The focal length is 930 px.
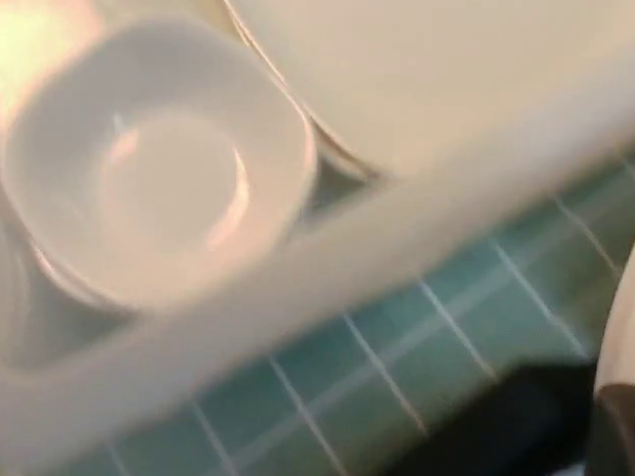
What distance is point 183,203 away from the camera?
1.318ft

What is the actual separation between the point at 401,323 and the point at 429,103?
0.335ft

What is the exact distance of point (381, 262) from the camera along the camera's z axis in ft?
0.900

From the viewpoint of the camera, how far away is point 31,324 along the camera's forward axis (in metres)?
0.377

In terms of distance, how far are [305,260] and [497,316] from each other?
0.560ft

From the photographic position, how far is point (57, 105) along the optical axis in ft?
1.323

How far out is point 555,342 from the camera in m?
0.415

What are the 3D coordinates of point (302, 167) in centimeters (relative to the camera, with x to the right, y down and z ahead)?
(-0.6, -3.0, 38.6)

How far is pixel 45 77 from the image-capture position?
403 mm

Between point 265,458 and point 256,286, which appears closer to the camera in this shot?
point 256,286

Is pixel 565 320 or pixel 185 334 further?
pixel 565 320

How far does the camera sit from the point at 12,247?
1.272 ft

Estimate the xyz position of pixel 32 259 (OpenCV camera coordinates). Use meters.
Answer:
(-0.117, 0.009, 0.384)

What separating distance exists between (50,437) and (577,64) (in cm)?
29.2

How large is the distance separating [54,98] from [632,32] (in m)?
0.267

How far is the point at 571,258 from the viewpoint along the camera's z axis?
429 millimetres

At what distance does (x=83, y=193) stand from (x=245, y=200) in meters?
0.070

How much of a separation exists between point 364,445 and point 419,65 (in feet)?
0.581

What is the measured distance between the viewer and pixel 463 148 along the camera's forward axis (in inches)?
11.17

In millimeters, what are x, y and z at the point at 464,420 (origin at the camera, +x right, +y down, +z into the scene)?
(62, 77, 393)

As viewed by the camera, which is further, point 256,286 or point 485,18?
point 485,18
